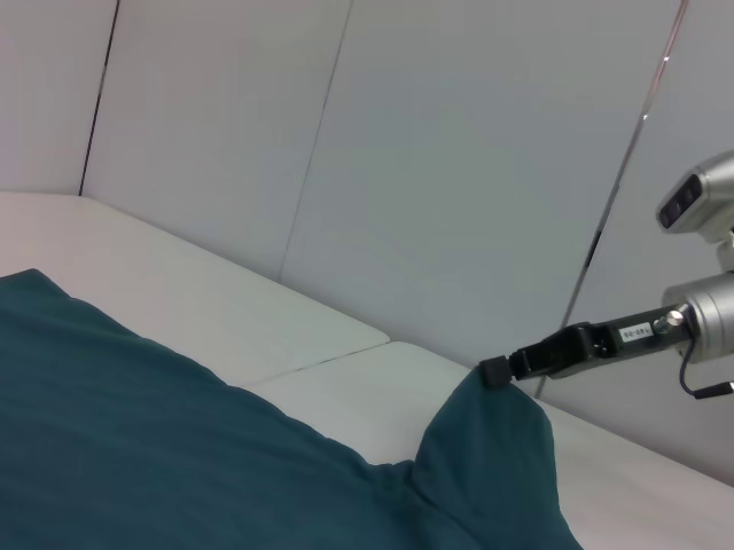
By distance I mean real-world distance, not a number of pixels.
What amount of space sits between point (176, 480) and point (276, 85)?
0.654 meters

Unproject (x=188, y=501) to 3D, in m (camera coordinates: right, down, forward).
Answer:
(-0.102, 0.133, 0.420)

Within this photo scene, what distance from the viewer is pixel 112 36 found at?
3.518 feet

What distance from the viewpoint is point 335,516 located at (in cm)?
44.3

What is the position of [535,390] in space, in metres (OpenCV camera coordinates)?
(0.207, 0.131, 0.830)

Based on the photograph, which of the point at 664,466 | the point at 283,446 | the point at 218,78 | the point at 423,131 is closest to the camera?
the point at 283,446

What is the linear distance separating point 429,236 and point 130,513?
0.562 meters

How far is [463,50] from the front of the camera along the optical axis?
837mm

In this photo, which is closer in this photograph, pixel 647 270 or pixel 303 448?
pixel 303 448

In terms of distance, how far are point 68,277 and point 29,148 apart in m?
0.377

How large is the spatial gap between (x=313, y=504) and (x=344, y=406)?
0.186 metres

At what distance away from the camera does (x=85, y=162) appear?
111.6 centimetres

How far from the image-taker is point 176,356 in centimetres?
60.1

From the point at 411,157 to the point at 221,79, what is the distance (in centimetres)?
31.4

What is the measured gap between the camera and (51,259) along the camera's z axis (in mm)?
789

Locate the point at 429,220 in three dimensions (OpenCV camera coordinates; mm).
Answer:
(87, -74, 877)

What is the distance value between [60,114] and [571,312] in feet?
2.565

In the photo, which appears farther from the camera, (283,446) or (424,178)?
(424,178)

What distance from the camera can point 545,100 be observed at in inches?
31.45

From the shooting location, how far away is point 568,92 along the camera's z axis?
78.7 cm

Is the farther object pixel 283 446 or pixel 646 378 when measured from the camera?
pixel 646 378

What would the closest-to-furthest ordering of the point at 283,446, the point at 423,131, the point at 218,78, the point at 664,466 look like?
the point at 283,446 < the point at 664,466 < the point at 423,131 < the point at 218,78

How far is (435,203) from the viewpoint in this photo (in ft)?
2.856
